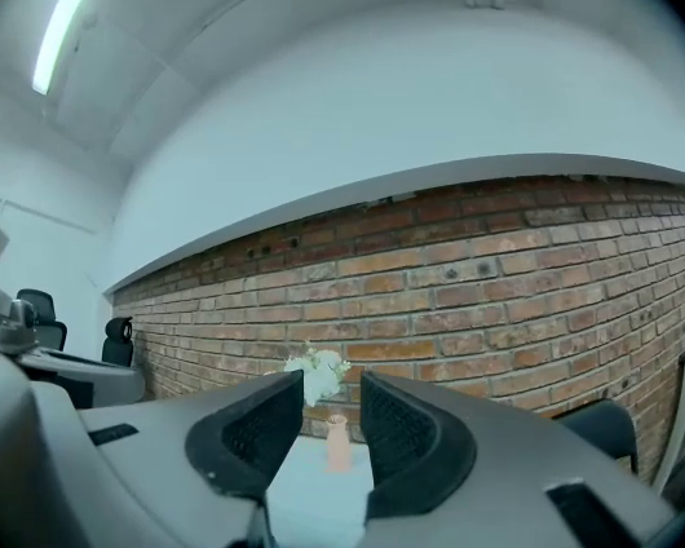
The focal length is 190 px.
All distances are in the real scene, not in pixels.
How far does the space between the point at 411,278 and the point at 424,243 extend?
0.330 ft

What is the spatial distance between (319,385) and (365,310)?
0.786 ft

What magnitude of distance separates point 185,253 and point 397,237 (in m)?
0.897

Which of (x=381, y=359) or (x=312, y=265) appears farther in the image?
(x=312, y=265)

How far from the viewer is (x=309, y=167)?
0.491 metres

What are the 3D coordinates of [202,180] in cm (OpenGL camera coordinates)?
(-60.6, 41.7, -69.3)

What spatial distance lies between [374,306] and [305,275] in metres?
0.230

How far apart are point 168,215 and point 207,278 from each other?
0.426 m

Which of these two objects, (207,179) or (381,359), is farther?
(207,179)

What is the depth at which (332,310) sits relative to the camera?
1.787 feet

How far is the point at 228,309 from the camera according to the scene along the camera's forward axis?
67.7 cm

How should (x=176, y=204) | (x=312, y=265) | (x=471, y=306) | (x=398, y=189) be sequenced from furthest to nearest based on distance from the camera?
(x=176, y=204)
(x=312, y=265)
(x=398, y=189)
(x=471, y=306)

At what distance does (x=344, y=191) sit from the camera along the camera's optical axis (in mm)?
478

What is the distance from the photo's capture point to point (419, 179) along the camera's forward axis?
0.441 meters

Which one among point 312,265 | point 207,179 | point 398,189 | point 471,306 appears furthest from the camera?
point 207,179

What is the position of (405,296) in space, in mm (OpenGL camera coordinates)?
(161, -57, -491)

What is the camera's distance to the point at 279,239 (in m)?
0.659

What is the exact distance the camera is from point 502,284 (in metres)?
0.417

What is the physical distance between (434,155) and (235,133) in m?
0.810

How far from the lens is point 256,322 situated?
62.1cm

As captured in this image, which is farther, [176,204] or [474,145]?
[176,204]

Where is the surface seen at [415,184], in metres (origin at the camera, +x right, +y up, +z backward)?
(0.186, 0.227, -0.461)

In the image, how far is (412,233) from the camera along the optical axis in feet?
1.696
